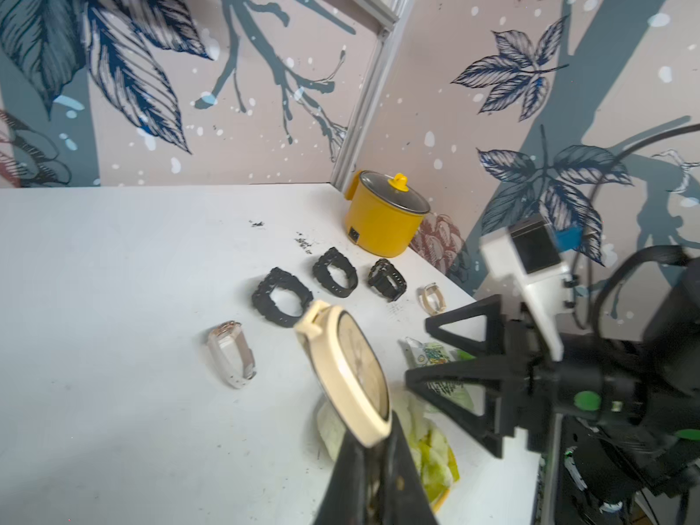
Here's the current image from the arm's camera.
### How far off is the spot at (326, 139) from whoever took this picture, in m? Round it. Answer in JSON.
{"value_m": 0.82}

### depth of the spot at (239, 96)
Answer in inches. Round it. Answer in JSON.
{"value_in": 24}

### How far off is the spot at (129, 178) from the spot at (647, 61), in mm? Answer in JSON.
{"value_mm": 890}

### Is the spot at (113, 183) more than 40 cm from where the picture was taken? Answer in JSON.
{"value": true}

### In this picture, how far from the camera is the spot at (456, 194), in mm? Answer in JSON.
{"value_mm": 702}

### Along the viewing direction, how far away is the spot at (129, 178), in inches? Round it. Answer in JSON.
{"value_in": 21}

